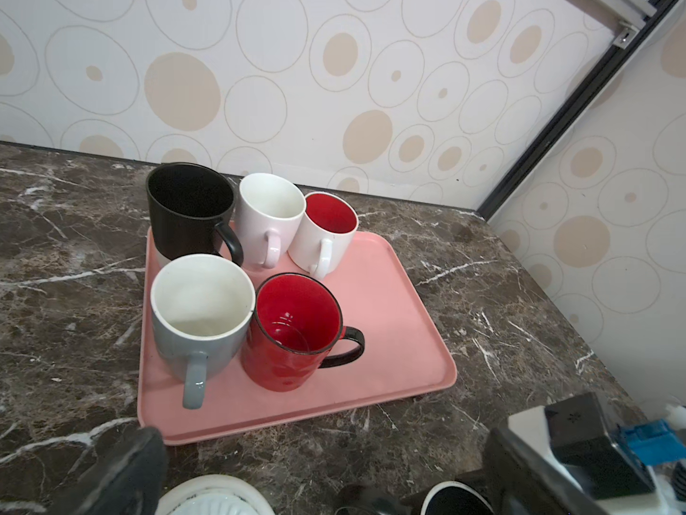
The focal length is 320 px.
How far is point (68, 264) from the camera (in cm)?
34.6
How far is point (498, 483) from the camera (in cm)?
8.7
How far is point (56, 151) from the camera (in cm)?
45.2
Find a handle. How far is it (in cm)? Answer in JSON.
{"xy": [223, 227], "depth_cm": 32.8}
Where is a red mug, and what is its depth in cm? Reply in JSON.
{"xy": [295, 330], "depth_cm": 36.9}
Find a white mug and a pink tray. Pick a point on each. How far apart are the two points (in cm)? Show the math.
White mug: at (270, 203), depth ≈ 41.2 cm
Pink tray: at (406, 364), depth ≈ 42.0 cm
Offset across the image ≈ 26.5 cm
Depth offset = 42.0 - 41.2 = 0.8 cm
Total distance = sqrt(offset across the image^2 + depth offset^2) = sqrt(26.5^2 + 0.8^2) = 26.5 cm
